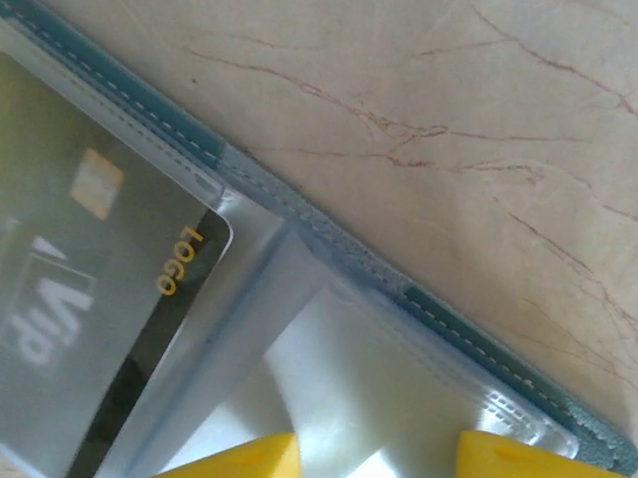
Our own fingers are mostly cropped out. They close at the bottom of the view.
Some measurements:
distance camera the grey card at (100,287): 3.6in.
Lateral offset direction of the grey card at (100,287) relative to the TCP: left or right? Left.
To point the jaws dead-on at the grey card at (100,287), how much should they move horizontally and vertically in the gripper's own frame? 2.2in left, 1.2in up.
